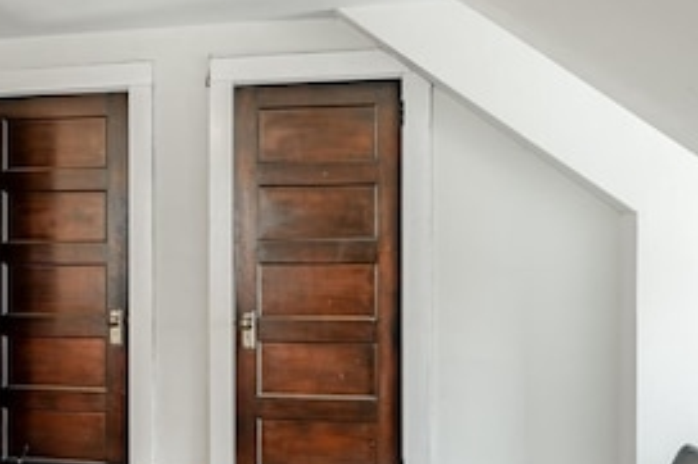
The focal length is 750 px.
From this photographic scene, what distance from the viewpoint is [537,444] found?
3.59 m

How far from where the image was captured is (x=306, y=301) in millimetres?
3661

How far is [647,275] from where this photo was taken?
3298mm

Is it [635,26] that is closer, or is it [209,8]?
[635,26]

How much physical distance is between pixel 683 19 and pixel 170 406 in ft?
9.40

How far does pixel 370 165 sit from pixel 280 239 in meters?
0.56

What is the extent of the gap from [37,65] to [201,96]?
93 centimetres

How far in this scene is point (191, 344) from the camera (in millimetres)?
3701

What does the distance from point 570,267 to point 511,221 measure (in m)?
0.33

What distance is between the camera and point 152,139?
147 inches

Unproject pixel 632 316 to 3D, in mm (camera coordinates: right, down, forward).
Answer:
(1139, 359, 3337)

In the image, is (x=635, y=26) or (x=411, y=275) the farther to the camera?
(x=411, y=275)

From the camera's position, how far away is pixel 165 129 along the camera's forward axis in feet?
12.3

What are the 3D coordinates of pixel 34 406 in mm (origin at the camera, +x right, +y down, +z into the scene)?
(-1670, 927, 3733)

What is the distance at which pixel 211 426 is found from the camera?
11.8 ft

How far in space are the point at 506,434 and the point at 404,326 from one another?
2.22 feet

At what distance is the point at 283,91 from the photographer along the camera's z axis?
3700mm

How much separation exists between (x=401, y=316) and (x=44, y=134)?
207 cm

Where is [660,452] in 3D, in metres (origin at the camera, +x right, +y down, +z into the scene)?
(1.24, 0.91, 3.28)

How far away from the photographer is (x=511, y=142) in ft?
12.1
